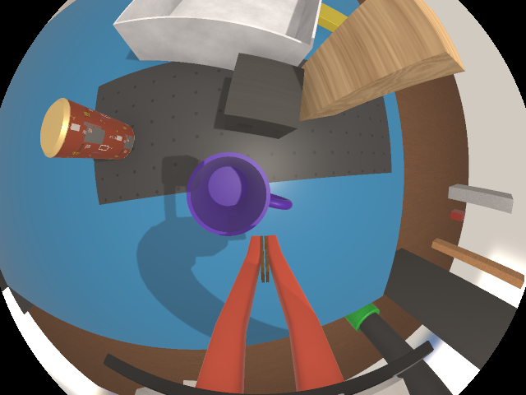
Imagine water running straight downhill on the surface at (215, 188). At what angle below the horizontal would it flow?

approx. 0°

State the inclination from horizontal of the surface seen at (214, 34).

approx. 90°

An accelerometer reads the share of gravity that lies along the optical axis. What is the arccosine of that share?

approx. 15°

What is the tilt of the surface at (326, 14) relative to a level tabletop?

approx. 1°

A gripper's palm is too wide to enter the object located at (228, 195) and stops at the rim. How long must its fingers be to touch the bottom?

approx. 81 millimeters

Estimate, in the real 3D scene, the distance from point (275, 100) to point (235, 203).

approx. 139 millimeters

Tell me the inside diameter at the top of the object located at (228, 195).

approx. 67 millimeters

